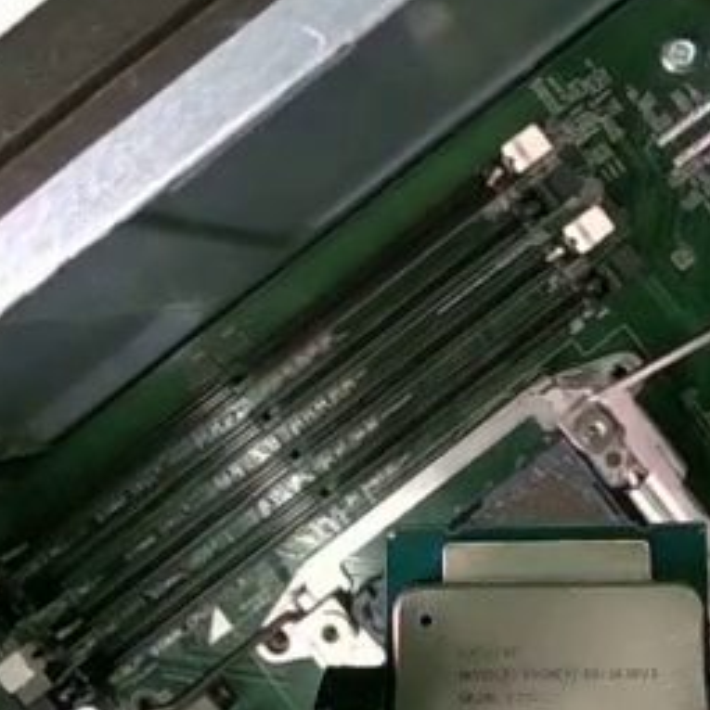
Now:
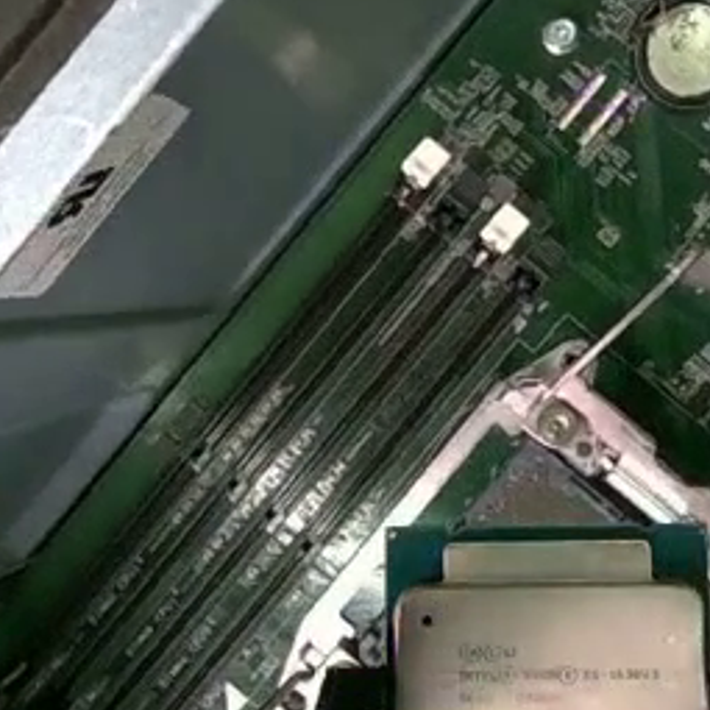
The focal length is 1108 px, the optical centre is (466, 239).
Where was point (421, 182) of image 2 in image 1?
[518, 166]
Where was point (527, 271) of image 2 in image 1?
[601, 275]
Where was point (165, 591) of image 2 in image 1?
[176, 505]
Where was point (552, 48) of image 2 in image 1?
[669, 65]
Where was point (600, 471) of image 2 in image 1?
[624, 484]
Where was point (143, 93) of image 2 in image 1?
[378, 19]
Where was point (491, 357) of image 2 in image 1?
[542, 351]
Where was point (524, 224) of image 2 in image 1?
[608, 229]
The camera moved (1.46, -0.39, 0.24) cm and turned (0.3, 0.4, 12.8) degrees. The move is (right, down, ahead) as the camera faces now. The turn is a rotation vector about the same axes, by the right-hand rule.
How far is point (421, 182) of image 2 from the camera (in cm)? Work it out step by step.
Match in image 1: (518, 166)
Lens distortion: small
With the camera's turn undone = (518, 166) rotated by (-0.3, -0.4, -12.8) degrees = (493, 163)
Disparity in x = 493 - 421 = 72 px
Pixels from centre = 493 - 466 = 27 px
Depth = (focal length * move right - pixels from centre * move ahead) / disparity = (1108 * 1.46 - 27 * 0.24) / 72 = (1617.68 - 6.48) / 72 = 1611.2 / 72 = 22.4 cm
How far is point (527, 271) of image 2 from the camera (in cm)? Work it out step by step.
Match in image 1: (601, 275)
Lens distortion: small
With the camera's turn undone = (601, 275) rotated by (-0.3, -0.4, -12.8) degrees = (598, 251)
Disparity in x = 598 - 527 = 71 px
Pixels from centre = 598 - 466 = 132 px
Depth = (focal length * move right - pixels from centre * move ahead) / disparity = (1108 * 1.46 - 132 * 0.24) / 71 = (1617.68 - 31.68) / 71 = 1586 / 71 = 22.3 cm
